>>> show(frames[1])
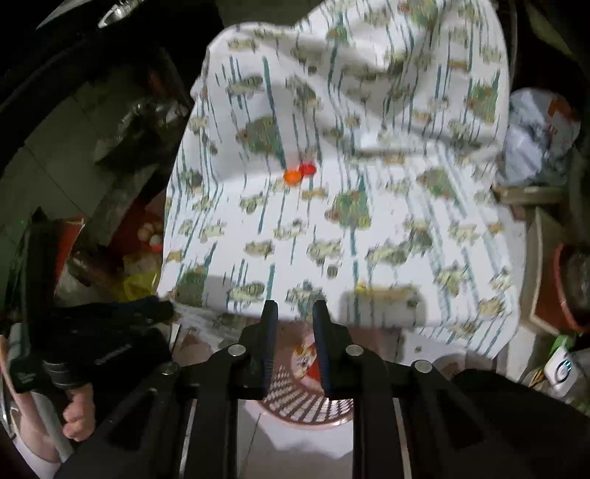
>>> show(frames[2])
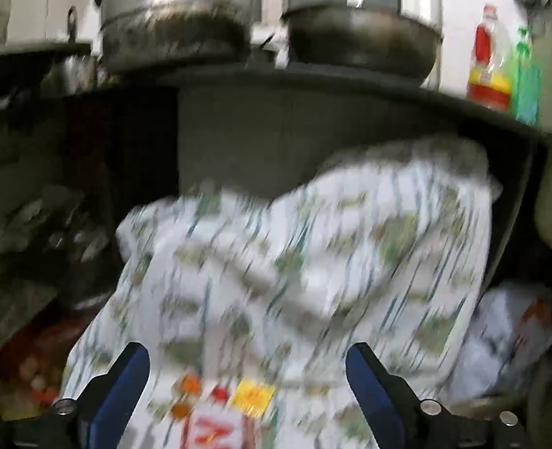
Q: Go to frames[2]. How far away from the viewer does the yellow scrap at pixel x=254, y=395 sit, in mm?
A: 414
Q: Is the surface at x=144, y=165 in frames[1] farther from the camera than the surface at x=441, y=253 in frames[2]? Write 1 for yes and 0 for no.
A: 1
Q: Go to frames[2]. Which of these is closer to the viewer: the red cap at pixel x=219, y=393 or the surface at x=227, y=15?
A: surface at x=227, y=15
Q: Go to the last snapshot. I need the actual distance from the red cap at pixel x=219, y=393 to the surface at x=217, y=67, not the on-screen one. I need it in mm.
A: 477
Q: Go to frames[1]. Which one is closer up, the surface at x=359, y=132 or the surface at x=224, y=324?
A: surface at x=359, y=132
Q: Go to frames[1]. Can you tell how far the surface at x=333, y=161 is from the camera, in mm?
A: 372
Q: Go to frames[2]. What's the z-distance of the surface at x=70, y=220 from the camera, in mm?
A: 511
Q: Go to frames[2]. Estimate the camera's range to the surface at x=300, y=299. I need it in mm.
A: 363
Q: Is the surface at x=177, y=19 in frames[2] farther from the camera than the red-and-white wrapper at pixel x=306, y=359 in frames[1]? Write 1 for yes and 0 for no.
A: 0
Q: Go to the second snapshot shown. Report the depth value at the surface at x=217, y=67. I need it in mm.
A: 347
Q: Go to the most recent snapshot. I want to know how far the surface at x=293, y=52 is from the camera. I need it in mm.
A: 407
